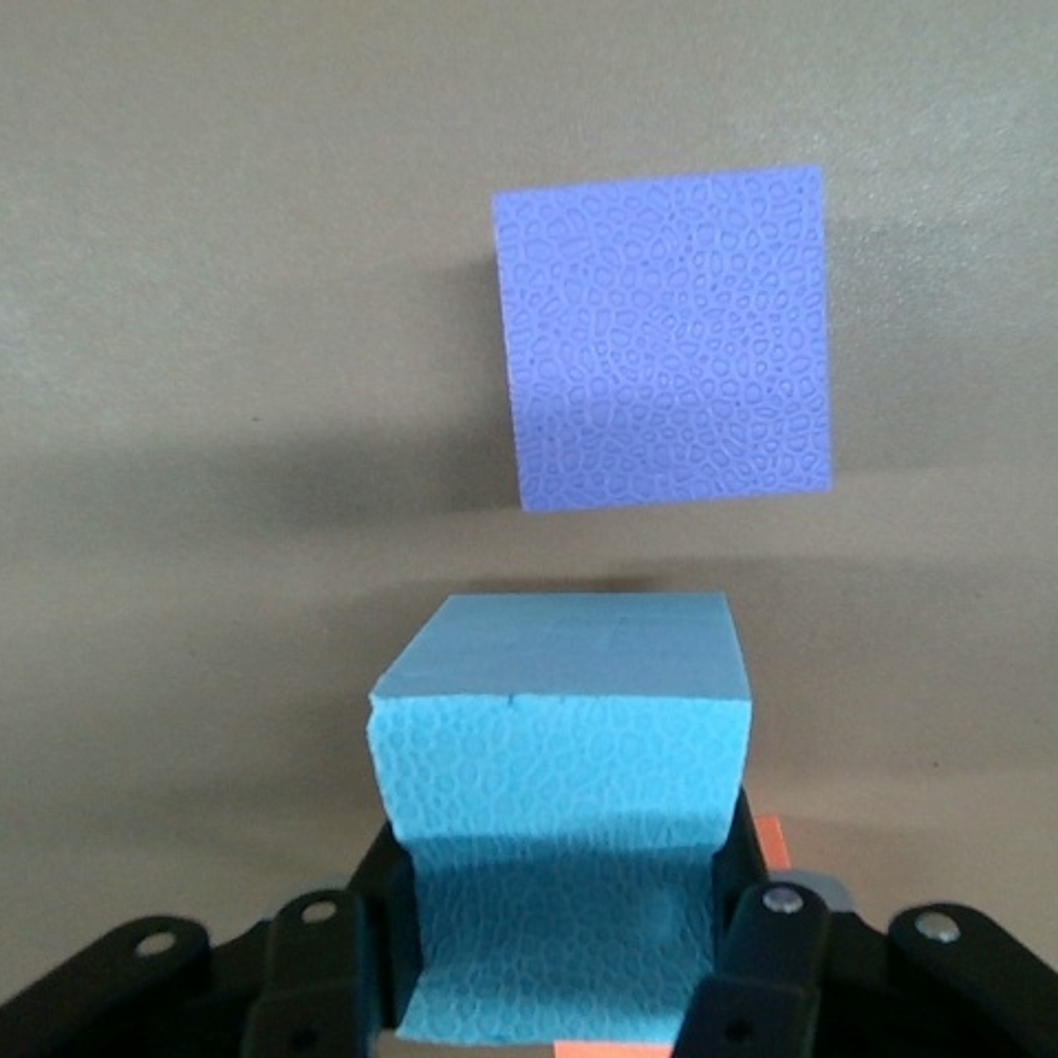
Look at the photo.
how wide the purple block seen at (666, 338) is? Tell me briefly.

Close to 2.2in.

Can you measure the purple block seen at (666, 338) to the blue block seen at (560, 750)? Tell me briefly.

Somewhere around 2.8in.

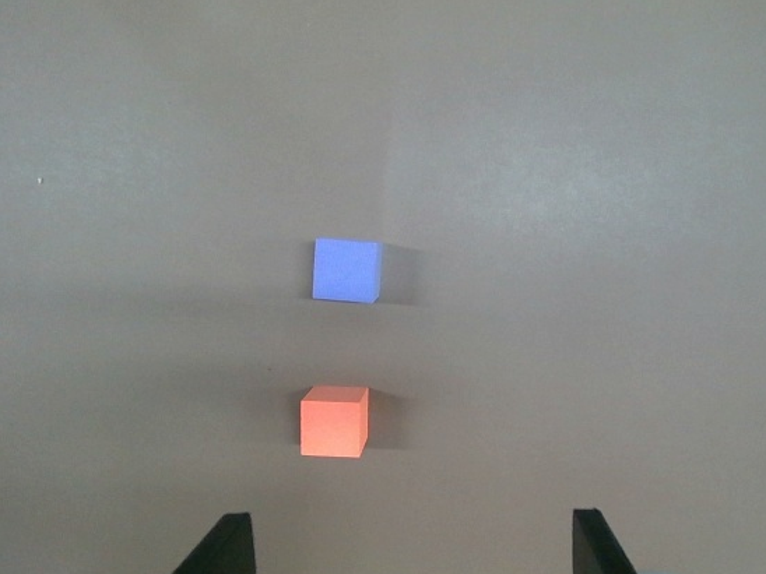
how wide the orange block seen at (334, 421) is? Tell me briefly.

Close to 2.8in.

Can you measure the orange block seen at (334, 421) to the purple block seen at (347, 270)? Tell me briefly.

Somewhere around 6.2in.

